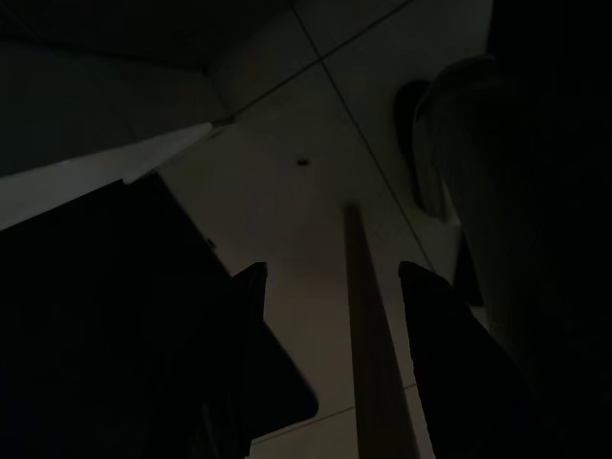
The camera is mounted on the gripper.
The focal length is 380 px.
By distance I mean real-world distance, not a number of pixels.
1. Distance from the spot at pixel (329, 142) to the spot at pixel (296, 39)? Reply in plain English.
As the crow flies, the spot at pixel (296, 39) to the spot at pixel (329, 142) is 14.5cm.
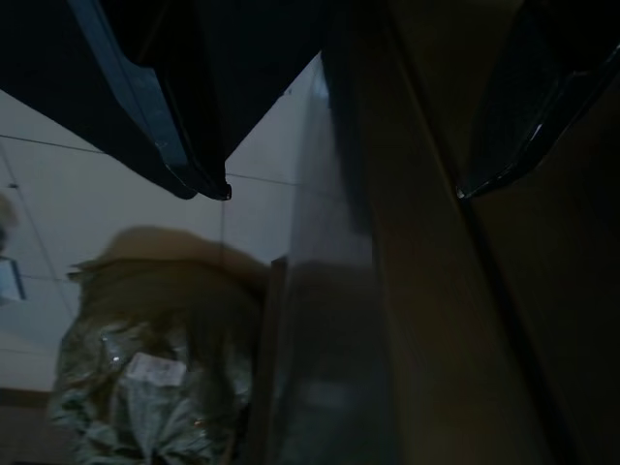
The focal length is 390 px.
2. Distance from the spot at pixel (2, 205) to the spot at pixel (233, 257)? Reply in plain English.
As the crow flies, the spot at pixel (233, 257) to the spot at pixel (2, 205) is 57.2cm.
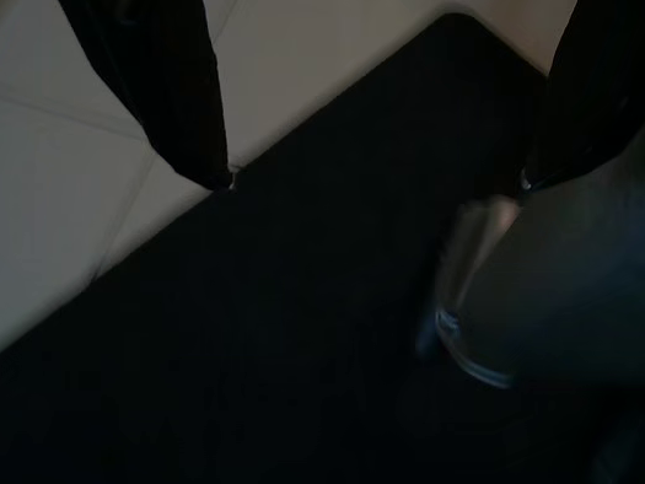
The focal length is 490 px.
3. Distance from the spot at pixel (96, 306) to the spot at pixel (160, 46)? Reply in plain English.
As the crow flies, the spot at pixel (160, 46) to the spot at pixel (96, 306) is 41.2cm.
